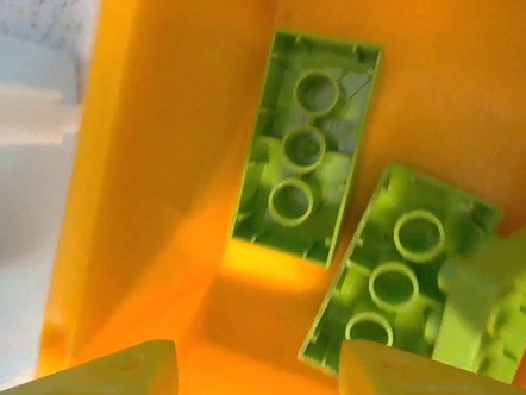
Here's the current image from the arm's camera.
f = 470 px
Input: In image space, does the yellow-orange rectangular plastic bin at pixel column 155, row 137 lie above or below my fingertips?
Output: In the photo, the yellow-orange rectangular plastic bin at pixel column 155, row 137 is above the fingertips.
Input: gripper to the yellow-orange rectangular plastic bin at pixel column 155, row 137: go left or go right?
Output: Hmm, left.
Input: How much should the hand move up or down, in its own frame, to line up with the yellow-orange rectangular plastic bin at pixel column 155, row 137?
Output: It's 1.4in up.
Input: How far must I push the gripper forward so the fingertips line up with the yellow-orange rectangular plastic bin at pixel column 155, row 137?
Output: I'd say 1.2in.
